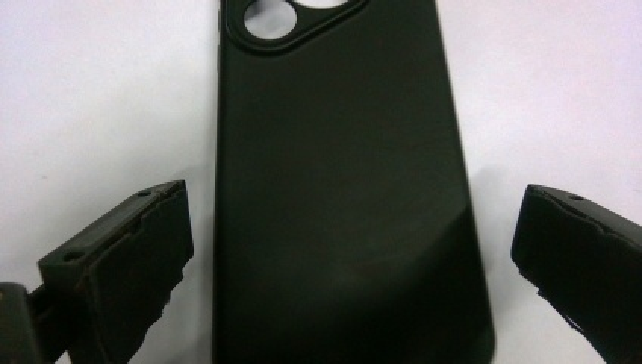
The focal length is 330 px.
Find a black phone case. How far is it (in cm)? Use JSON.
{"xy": [350, 284], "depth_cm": 8.5}
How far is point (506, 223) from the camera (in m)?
0.10
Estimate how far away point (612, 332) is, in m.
0.06
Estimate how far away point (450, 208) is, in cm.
10.4
